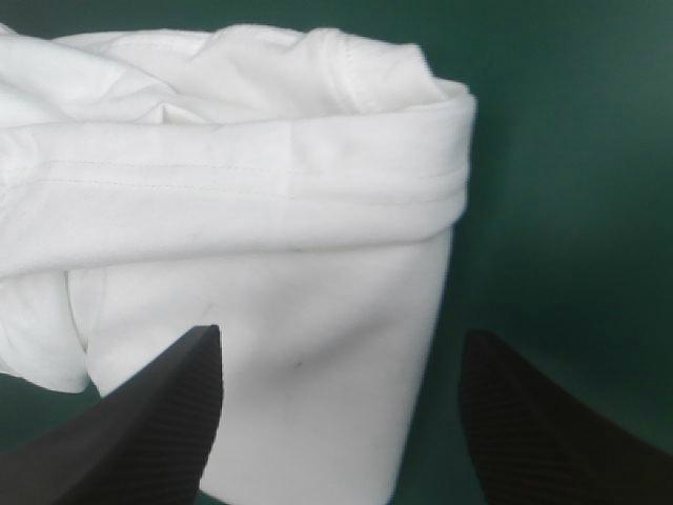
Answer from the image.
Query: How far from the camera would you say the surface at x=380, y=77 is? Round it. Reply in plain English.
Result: The camera is 0.14 meters from the surface at x=380, y=77.
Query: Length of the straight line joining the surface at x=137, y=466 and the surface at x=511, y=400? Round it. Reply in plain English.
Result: About 0.06 meters apart.
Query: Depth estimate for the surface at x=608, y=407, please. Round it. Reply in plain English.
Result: The surface at x=608, y=407 sits about 0.13 meters away.
